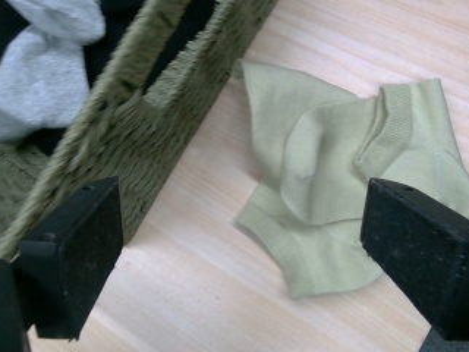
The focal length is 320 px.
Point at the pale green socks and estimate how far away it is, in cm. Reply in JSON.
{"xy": [336, 192], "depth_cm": 21.8}
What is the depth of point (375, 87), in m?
0.222
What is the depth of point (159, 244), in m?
0.235
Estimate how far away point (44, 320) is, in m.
0.066
